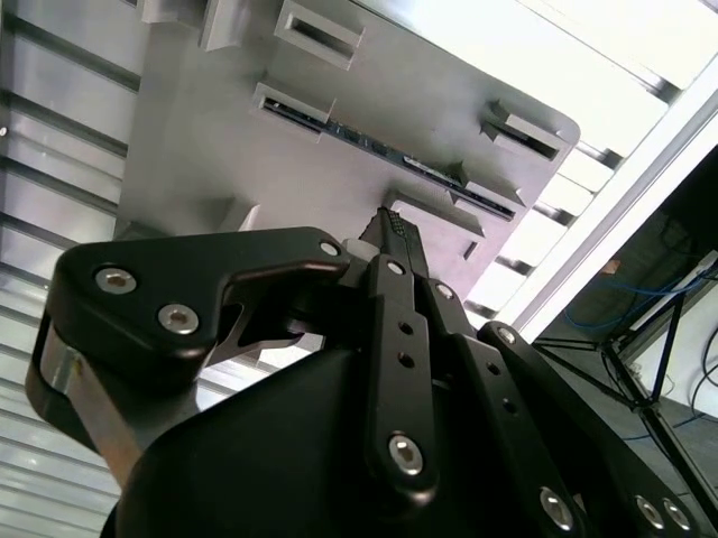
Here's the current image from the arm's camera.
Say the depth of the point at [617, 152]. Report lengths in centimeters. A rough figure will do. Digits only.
24
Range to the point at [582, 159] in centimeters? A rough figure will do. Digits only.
24
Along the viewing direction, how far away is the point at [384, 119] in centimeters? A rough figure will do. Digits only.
23
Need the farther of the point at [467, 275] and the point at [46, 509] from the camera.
point at [46, 509]
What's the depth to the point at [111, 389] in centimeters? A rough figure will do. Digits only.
7
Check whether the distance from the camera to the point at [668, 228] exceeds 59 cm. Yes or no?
Yes.
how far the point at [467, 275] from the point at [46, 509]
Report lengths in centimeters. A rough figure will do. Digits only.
49
